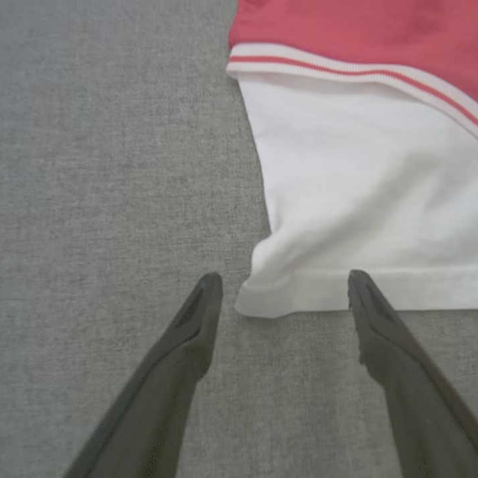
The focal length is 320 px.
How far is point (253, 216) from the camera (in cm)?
12.5
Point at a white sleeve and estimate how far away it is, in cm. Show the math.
Pixel: (404, 198)
Opposite edges: (403, 94), (405, 310)
Size in pixels = √((405 − 403)² + (310 − 94)²) = 216 px
Actual size ≈ 8.7 cm
Depth = focal length × actual size ÷ size in pixels = 320 × 8.7 ÷ 216 = 12.9 cm
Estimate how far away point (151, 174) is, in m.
0.124
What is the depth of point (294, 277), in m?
0.118
